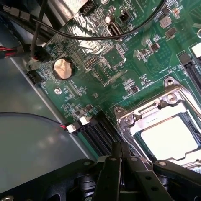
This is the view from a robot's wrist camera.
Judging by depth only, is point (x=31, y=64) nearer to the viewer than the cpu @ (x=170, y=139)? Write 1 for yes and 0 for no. 0
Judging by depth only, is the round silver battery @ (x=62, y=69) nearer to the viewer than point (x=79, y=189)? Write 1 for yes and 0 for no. 0
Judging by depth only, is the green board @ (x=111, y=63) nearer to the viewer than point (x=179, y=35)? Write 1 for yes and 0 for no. 0
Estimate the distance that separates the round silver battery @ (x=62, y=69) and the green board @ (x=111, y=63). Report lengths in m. 0.051 meters.
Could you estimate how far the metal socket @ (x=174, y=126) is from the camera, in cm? 14.8 centimeters.
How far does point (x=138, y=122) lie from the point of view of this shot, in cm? 15.9 centimeters.
